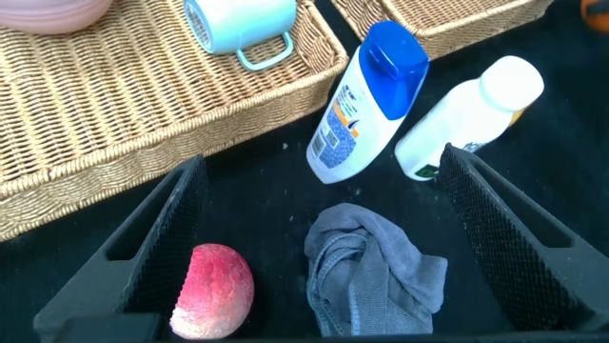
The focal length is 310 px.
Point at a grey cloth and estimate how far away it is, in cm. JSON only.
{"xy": [375, 284], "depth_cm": 22.3}
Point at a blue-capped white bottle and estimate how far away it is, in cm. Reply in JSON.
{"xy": [379, 86], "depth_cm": 19.5}
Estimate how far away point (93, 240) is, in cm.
25.3
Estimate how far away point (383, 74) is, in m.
0.19
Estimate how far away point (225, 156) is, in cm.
30.9
